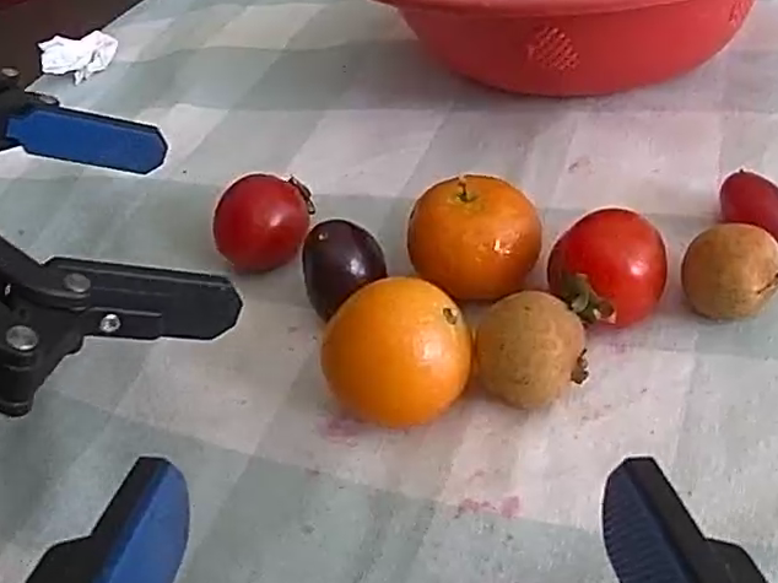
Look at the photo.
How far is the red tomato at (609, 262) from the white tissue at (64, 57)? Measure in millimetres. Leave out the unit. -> 356
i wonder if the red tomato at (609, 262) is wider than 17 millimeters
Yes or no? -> yes
